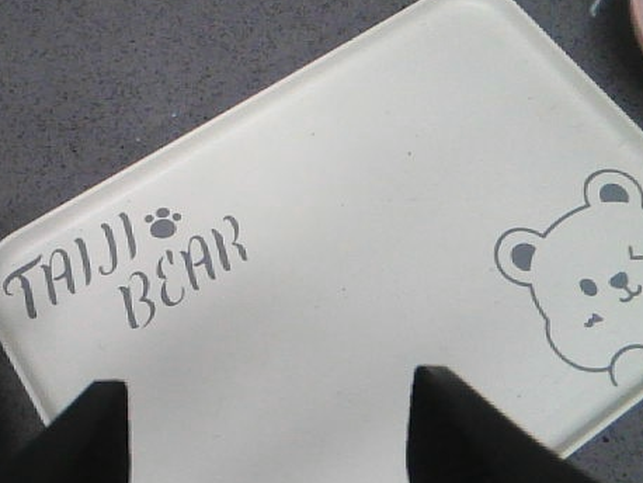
1. What's the depth of the spot at <339, 242> in this frame? Measure in inches.
16.0 inches
2. Report the depth value at the spot at <82, 211>. Measure in inches.
15.7 inches
3. Camera distance of the spot at <169, 205>? Measure in inches.
16.0 inches
4. How far is the spot at <190, 391> from where the picture was taken? Measure in inches.
14.5 inches
5. Determine whether the spot at <409, 21> is positioned at a distance of less than 7.7 inches from the camera.
Nope
6. From the camera, how far is the spot at <510, 157>? Measure in inches.
17.0 inches
7. I want to know how far the spot at <128, 261> is from the camera. Measure in inches.
15.4 inches
8. need distance the spot at <169, 205> to the spot at <128, 261>
Measure in inches.
1.6 inches
